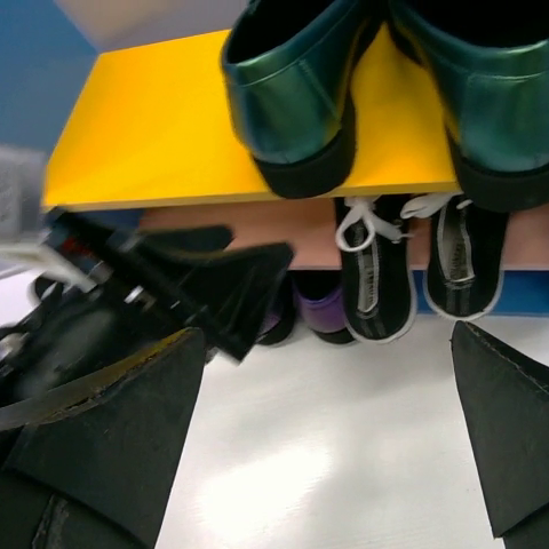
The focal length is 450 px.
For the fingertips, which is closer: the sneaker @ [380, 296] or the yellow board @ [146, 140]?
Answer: sneaker
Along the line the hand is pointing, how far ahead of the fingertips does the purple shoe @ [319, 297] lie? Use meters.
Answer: 0.209
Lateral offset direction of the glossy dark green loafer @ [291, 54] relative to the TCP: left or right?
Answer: left
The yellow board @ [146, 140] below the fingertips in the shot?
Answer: no
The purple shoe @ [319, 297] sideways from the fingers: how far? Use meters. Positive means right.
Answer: -0.018
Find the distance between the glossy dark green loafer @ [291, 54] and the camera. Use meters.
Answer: 0.249
